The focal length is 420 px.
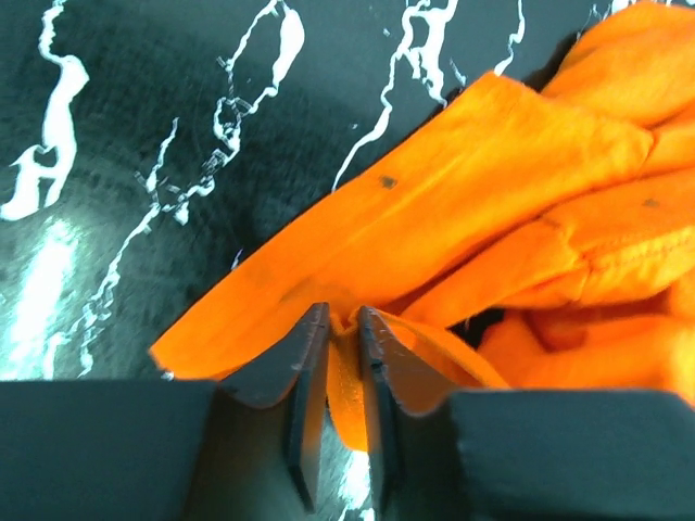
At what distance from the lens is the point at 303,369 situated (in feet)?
0.291

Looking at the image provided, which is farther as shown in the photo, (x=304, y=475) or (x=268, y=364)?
(x=268, y=364)

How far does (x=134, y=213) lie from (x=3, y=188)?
0.035 m

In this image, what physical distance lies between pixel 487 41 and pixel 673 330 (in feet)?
0.437

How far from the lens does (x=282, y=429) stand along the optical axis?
5.1cm

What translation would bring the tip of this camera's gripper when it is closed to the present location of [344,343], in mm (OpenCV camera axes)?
(0, 8, -4)

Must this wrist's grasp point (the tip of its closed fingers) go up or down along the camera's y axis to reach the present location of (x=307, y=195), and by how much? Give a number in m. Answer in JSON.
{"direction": "up", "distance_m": 0.045}

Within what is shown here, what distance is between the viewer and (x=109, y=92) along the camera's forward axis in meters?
0.132

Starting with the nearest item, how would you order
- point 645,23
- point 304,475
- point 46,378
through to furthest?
point 304,475 < point 46,378 < point 645,23

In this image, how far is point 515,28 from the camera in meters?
0.184

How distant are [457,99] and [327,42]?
0.055 metres

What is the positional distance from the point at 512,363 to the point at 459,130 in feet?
0.299

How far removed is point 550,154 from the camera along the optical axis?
0.158 meters

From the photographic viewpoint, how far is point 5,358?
5.06 inches

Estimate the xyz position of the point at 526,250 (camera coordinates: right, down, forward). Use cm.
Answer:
(6.3, -0.5, 14.9)

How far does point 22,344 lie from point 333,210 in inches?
4.30

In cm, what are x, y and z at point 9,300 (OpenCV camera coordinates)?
(-10.3, 1.1, 12.7)

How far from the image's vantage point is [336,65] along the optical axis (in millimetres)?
157

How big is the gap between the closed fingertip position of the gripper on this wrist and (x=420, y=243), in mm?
40

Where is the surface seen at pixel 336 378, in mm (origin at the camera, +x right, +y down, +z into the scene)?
(-5, 41, 154)

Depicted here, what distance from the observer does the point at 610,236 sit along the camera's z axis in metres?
0.141

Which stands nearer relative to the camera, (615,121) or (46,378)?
(46,378)

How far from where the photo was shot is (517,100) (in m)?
0.161

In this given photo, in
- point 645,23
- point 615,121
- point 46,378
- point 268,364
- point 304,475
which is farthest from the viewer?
point 645,23

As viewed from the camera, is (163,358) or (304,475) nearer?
(304,475)

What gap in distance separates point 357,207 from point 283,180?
2.9 centimetres

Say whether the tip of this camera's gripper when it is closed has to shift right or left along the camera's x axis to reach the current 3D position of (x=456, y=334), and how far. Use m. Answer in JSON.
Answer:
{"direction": "right", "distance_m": 0.046}
